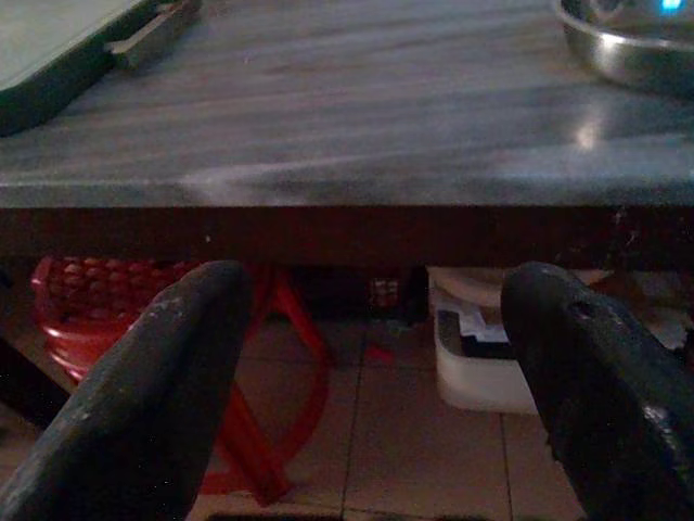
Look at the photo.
Pixel x=457, y=356 appears at a camera distance of twenty-seven inches.
In the depth comparison of pixel x=637, y=48 and pixel x=455, y=410, the closer one is pixel x=637, y=48.
By my estimate, pixel x=613, y=178 is seven inches from the camera.
Pixel x=449, y=104 sits nine inches from the camera.
Relative to the camera, pixel x=271, y=101 sits at a depth of ten inches.
Pixel x=449, y=104 and pixel x=607, y=464 are eight inches apart.
